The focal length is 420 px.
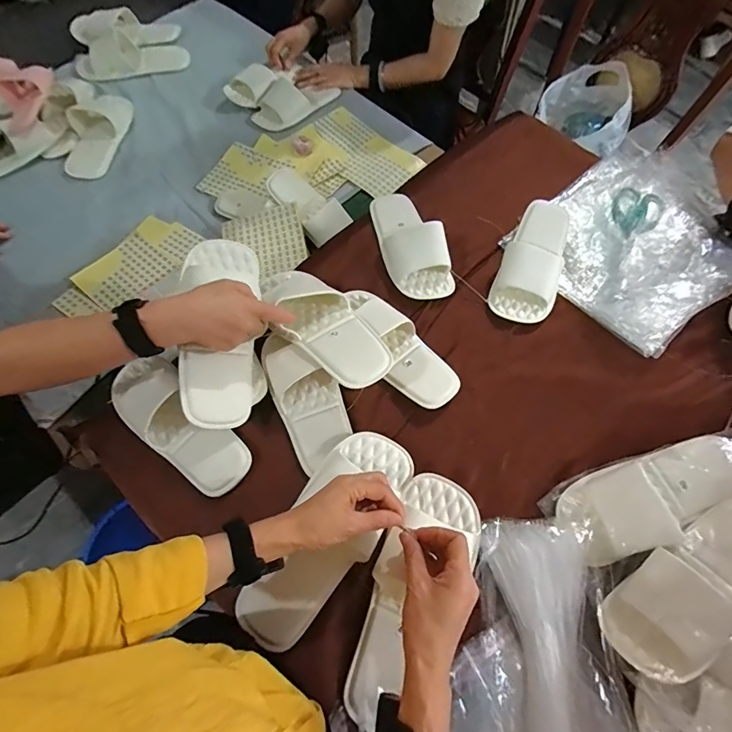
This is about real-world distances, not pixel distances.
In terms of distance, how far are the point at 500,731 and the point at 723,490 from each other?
375mm

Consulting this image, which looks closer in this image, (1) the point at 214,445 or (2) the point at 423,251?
(1) the point at 214,445

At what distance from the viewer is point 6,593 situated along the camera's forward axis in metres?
0.290

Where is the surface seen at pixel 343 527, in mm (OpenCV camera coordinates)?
(-23, 165, 427)

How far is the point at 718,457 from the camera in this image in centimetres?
51.1

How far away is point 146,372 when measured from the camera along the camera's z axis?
1.898 feet

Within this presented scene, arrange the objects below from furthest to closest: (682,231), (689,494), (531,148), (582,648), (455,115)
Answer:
(455,115)
(531,148)
(682,231)
(689,494)
(582,648)

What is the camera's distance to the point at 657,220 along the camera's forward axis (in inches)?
28.88

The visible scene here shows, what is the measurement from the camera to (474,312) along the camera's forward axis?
672mm

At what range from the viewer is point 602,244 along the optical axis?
2.337 ft

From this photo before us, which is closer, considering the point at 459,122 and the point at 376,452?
the point at 376,452

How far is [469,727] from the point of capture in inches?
17.22

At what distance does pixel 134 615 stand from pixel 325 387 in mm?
345

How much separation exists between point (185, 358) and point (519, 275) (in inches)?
19.94

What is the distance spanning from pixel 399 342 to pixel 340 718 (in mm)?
461

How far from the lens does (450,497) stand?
54.1 centimetres

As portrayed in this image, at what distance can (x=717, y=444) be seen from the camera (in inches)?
20.27

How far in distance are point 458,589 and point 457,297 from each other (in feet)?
1.438

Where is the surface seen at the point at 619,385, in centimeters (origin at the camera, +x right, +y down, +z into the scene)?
(37.7, 2.9, 62.3)

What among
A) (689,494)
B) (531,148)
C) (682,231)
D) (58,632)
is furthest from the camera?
(531,148)

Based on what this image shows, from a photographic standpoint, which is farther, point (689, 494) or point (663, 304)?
point (663, 304)

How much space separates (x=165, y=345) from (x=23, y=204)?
68.2cm

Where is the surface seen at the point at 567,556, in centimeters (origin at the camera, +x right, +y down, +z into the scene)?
(23.9, 22.6, 49.7)
